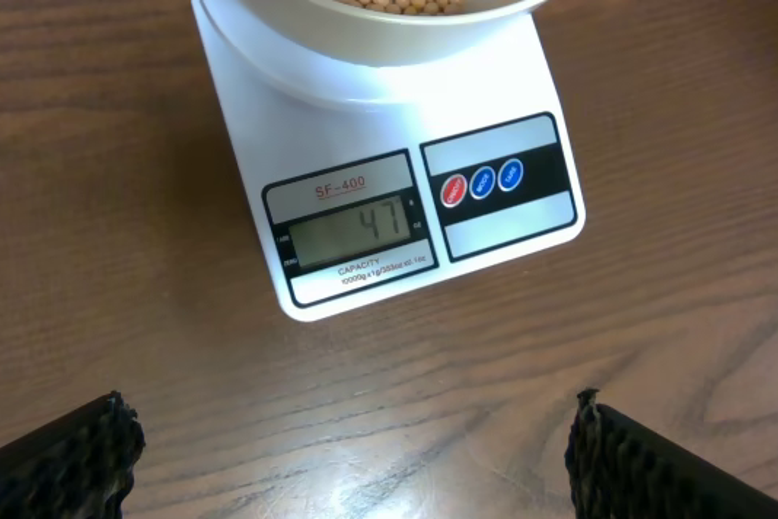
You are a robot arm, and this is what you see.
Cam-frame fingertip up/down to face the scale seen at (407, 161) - up
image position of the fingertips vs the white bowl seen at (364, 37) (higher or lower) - lower
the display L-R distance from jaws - right: 0.2 inches
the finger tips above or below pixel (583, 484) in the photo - above
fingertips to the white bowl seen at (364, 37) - 4.4 inches
